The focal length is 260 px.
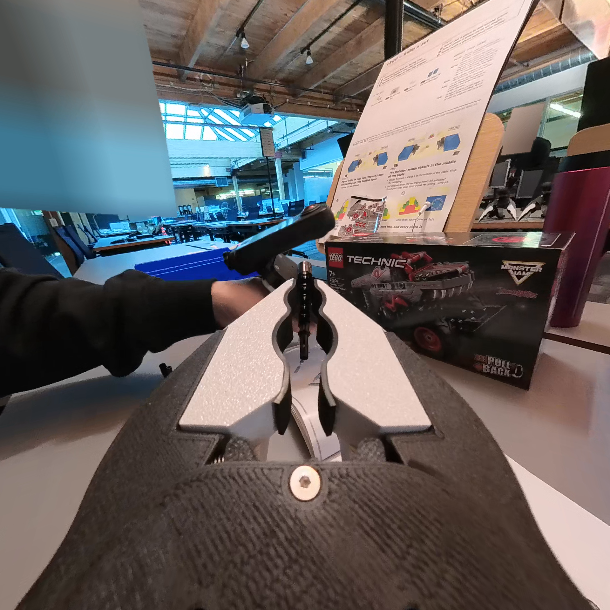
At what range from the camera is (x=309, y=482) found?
2.06 inches

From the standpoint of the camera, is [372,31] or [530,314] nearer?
[530,314]

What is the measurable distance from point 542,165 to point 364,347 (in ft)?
9.18

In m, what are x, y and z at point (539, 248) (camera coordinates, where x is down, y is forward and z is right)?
(-0.047, 0.215, 0.197)

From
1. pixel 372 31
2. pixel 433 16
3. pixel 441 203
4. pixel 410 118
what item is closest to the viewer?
pixel 441 203

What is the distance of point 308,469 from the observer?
52mm

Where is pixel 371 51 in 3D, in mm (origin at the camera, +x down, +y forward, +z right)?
(-4618, 4659, 1206)

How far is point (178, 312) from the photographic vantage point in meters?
0.31

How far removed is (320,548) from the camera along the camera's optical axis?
0.04 m

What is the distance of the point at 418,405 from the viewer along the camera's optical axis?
68mm

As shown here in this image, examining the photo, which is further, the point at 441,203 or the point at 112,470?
the point at 441,203

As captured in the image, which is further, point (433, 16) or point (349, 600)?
point (433, 16)

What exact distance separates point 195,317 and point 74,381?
214mm

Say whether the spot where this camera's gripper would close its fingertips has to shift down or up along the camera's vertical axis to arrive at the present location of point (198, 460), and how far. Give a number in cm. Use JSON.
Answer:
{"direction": "down", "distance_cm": 4.9}

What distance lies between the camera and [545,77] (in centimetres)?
437.2

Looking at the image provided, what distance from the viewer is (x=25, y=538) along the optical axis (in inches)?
6.99

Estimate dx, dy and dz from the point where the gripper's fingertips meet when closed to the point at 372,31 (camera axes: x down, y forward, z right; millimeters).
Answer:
(-4279, 3862, 1059)

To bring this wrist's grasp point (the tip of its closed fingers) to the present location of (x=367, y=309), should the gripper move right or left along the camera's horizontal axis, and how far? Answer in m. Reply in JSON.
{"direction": "right", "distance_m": 0.090}

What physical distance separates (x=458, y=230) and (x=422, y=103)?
26.8cm

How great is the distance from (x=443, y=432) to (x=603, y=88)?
5.325ft

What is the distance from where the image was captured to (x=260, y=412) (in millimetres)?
67

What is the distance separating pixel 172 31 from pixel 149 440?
5670mm

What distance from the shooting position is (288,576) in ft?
0.13

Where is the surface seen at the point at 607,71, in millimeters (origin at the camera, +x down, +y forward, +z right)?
(-835, 915, 1083)

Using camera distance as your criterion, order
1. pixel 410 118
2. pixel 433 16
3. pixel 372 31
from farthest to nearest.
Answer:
pixel 372 31 → pixel 433 16 → pixel 410 118

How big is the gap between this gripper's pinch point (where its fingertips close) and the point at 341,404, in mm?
94

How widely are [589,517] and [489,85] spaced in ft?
1.64
